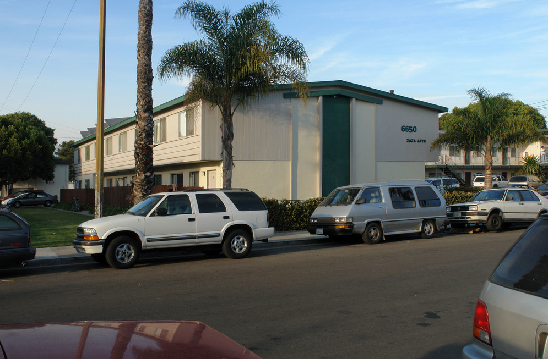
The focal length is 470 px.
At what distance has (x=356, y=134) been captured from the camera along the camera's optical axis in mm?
25597

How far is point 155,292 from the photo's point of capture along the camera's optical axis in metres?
8.44

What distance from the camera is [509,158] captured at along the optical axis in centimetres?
5396

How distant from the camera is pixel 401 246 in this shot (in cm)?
1456

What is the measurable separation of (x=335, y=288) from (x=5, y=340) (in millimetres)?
6830

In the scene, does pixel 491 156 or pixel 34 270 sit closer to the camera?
pixel 34 270

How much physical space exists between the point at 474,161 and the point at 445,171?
11.2 m

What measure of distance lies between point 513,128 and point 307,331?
1067 inches

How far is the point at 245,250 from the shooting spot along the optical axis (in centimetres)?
1244

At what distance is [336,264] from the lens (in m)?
11.2

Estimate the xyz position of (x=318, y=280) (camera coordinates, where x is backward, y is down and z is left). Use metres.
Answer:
(-9.33, 1.99, -0.87)

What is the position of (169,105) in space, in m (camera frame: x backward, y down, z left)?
(-23.97, -3.75, 5.28)

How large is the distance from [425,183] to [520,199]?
4451 mm

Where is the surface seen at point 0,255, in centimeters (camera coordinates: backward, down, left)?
(-979, 157, 566)

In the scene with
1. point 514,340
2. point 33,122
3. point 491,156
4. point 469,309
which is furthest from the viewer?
point 33,122

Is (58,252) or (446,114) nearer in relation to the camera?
(58,252)

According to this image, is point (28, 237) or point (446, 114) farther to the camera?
point (446, 114)

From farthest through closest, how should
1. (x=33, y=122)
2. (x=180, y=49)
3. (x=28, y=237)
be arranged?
1. (x=33, y=122)
2. (x=180, y=49)
3. (x=28, y=237)

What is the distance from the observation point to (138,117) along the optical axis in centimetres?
1528

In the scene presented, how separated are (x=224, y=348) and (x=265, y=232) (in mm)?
10317

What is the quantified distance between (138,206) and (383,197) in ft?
25.6

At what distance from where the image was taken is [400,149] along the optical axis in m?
27.3

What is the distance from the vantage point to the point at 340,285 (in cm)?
882
